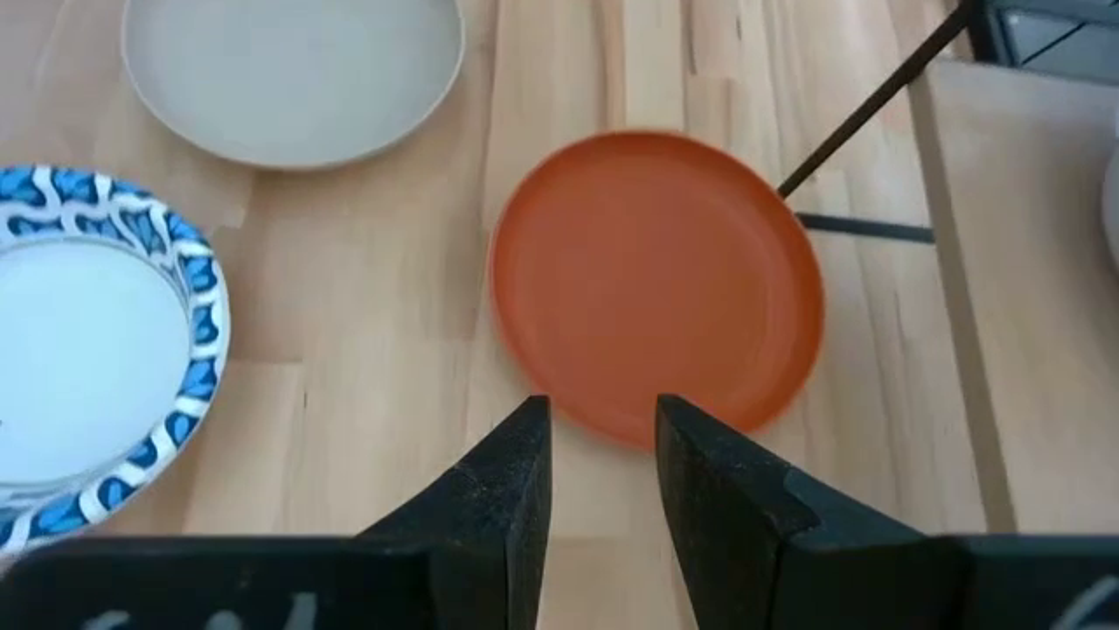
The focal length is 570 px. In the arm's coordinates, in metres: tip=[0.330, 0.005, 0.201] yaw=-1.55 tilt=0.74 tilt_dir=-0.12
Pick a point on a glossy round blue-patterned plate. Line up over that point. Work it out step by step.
Glossy round blue-patterned plate: pixel (114, 300)
Going straight down, the gripper lands at: (523, 494)
Offset right in the picture ≈ -0.224 m
Offset up in the picture ≈ 0.095 m
Picture right, in the arm's axes = (cos(yaw), sin(yaw)) = (cos(-1.55), sin(-1.55)) = (0.021, -1.000)
Picture up, in the arm's axes = (-sin(yaw), cos(yaw)) = (1.000, 0.021)
Move = offset right × picture right + offset up × picture up = -0.224 × (0.021, -1.000) + 0.095 × (1.000, 0.021) = (0.090, 0.226) m
Target = tip + move = (0.330, 0.005) + (0.090, 0.226) = (0.420, 0.231) m
Distance to move = √(0.090² + 0.226²) = 0.243 m
Lined up already (within 0.02 m)? 0.243 ≥ 0.02, so no
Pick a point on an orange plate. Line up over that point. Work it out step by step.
Orange plate: pixel (658, 287)
Going straight down, the gripper lands at: (523, 494)
Offset right in the picture ≈ 0.078 m
Offset up in the picture ≈ 0.120 m
Picture right, in the arm's axes = (cos(yaw), sin(yaw)) = (cos(-1.55), sin(-1.55)) = (0.021, -1.000)
Picture up, in the arm's axes = (-sin(yaw), cos(yaw)) = (1.000, 0.021)
Move = offset right × picture right + offset up × picture up = 0.078 × (0.021, -1.000) + 0.120 × (1.000, 0.021) = (0.122, -0.075) m
Target = tip + move = (0.330, 0.005) + (0.122, -0.075) = (0.452, -0.070) m
Distance to move = √(0.122² + (-0.075)²) = 0.143 m
Lined up already (within 0.02 m)? 0.143 ≥ 0.02, so no
